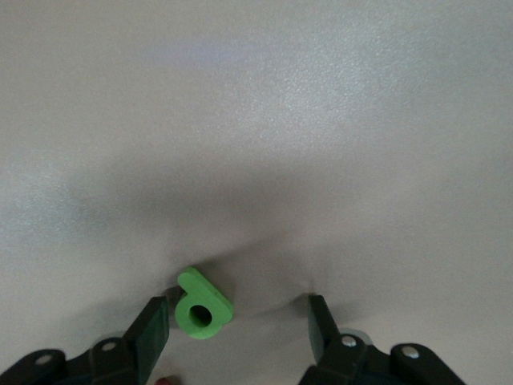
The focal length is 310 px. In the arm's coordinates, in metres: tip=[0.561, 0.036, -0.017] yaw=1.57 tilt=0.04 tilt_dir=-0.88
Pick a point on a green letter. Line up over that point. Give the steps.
Green letter: at (202, 305)
Spot straight below the gripper: (237, 306)
Offset right in the picture ~ -0.015 m
Offset up in the picture ~ 0.011 m
Picture right, in the arm's axes = (cos(yaw), sin(yaw)) = (cos(1.57), sin(1.57)) = (0.001, 1.000)
Picture up, in the arm's axes = (-sin(yaw), cos(yaw)) = (-1.000, 0.001)
Move = offset right * picture right + offset up * picture up = -0.015 * (0.001, 1.000) + 0.011 * (-1.000, 0.001) = (-0.011, -0.015) m
Target = tip + move = (0.561, 0.036) + (-0.011, -0.015) = (0.550, 0.021) m
Length of the move = sqrt((-0.011)**2 + (-0.015)**2) = 0.019 m
Lined up to begin with (within 0.02 m)? 0.019 < 0.02, so yes
